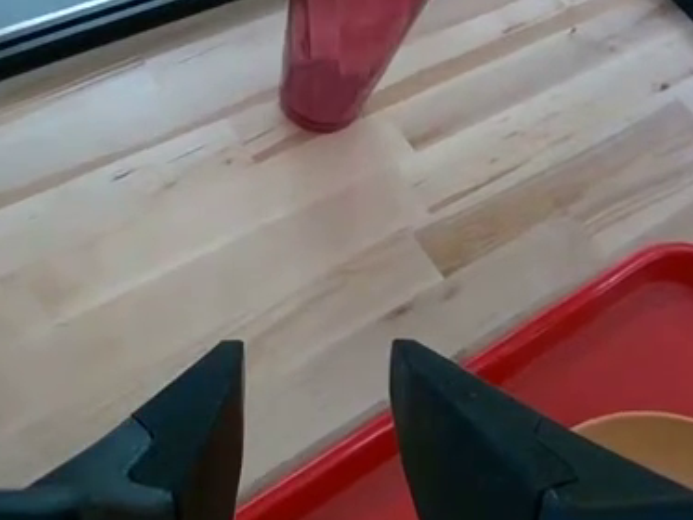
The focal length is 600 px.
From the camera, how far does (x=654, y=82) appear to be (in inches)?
21.71

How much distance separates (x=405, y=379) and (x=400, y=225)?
1.092ft

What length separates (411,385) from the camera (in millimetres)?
95

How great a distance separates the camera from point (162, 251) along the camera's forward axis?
375 millimetres

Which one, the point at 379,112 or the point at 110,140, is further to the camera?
the point at 379,112

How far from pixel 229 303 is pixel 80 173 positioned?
134mm

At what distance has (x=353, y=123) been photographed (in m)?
0.454

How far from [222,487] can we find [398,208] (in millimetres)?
362

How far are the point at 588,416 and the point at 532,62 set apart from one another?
0.293 metres

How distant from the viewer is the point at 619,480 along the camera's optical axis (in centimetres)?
6.4

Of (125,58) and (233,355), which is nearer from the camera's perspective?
(233,355)

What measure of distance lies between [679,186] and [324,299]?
0.309 metres

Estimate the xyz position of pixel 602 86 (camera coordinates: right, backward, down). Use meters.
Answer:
(0.213, -0.534, -0.146)

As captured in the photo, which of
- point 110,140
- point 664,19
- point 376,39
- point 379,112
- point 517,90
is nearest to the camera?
point 376,39

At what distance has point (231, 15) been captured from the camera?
1.534 feet

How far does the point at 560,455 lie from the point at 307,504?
28.9 cm

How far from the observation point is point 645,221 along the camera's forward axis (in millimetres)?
483

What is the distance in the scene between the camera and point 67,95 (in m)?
0.403

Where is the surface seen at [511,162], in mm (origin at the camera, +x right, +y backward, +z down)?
(123, -475, -74)

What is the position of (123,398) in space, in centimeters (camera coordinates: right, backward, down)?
(-12.9, -33.3, 8.0)

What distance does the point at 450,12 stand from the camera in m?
0.527

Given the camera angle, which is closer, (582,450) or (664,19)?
(582,450)

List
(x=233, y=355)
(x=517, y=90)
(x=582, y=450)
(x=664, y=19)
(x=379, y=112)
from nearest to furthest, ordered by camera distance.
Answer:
(x=582, y=450) < (x=233, y=355) < (x=379, y=112) < (x=517, y=90) < (x=664, y=19)
